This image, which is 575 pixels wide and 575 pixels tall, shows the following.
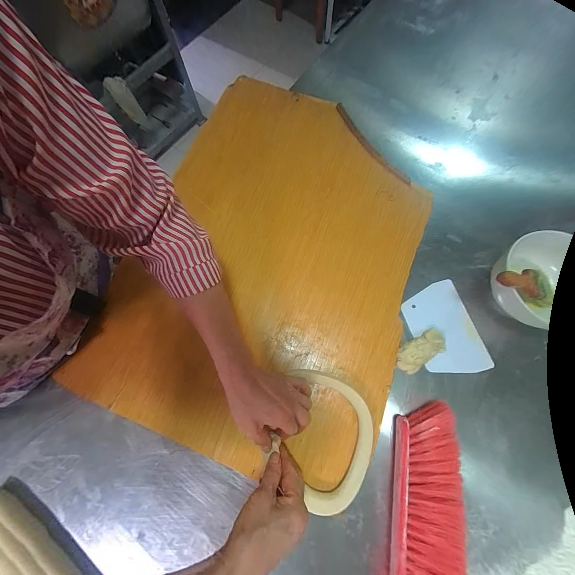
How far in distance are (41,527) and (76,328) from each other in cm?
27.3

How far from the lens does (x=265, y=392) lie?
314 mm

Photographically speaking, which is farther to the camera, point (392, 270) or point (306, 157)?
point (306, 157)

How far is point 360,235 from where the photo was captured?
47.4 cm

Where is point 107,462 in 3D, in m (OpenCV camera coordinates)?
(-0.268, 0.260, 0.369)

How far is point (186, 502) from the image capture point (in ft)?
1.16

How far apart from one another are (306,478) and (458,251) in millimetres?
460

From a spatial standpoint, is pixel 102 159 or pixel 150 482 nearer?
pixel 102 159

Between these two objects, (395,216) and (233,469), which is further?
(395,216)

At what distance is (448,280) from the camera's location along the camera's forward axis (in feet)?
1.45

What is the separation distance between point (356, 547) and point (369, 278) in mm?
390

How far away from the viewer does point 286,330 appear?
41.9cm

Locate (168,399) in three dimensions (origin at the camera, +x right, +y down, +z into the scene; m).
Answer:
(-0.185, 0.174, 0.386)

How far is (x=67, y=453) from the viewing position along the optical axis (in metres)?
0.37

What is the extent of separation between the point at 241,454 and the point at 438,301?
0.40m

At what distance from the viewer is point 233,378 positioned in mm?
307

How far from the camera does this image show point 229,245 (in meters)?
0.47

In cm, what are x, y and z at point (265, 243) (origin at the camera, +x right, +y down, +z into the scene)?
(-4.2, -8.3, 47.1)

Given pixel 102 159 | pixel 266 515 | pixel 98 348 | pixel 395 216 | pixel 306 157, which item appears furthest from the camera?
pixel 306 157

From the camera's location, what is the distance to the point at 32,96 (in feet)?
0.53

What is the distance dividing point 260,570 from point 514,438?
1.279 feet

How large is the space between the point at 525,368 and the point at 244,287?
480mm

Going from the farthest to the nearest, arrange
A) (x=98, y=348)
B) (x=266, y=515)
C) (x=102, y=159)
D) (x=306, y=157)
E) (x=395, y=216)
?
(x=306, y=157), (x=395, y=216), (x=98, y=348), (x=266, y=515), (x=102, y=159)
